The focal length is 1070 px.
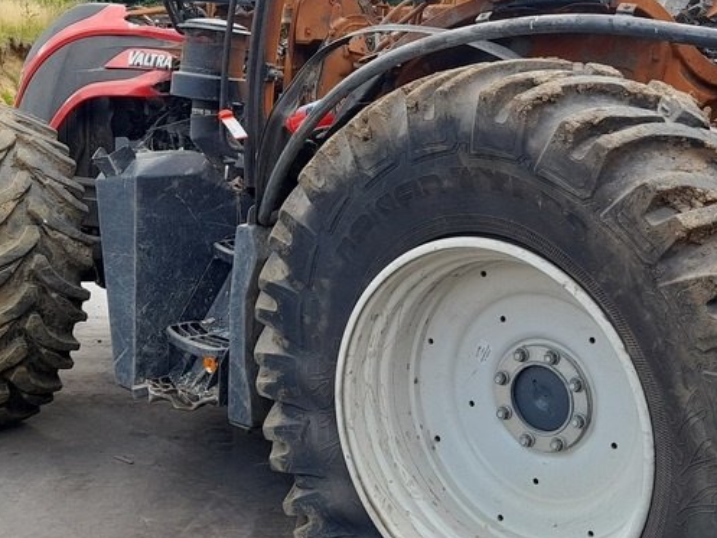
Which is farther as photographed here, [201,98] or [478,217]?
[201,98]

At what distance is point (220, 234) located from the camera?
4.12m

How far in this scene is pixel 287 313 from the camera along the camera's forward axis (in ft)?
9.89

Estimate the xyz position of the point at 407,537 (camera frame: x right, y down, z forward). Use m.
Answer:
(0.13, 0.70, 2.91)

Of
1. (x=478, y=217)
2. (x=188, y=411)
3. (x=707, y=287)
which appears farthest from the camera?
(x=188, y=411)

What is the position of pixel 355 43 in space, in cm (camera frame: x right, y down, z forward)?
(-1, -83, 389)

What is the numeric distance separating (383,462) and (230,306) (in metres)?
0.77

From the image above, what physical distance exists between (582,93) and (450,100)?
338 mm

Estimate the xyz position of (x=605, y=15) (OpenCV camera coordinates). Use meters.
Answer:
(0.66, -0.68, 2.79)

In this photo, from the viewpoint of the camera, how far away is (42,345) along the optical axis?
453cm

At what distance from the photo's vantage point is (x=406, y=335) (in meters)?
2.96

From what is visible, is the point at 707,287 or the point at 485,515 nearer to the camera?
the point at 707,287

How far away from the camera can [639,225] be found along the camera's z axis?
7.37ft

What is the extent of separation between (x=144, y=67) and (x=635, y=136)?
3.19 m

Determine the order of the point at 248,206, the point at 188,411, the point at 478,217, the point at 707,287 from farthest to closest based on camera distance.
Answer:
the point at 188,411 → the point at 248,206 → the point at 478,217 → the point at 707,287

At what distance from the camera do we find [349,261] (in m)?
2.87

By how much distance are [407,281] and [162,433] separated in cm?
236

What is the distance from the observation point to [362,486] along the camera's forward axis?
9.63ft

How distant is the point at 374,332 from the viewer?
292 cm

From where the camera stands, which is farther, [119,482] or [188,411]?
[188,411]

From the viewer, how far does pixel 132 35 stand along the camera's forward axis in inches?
200

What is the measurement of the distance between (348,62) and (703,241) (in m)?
1.95

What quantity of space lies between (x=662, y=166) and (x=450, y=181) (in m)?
0.56
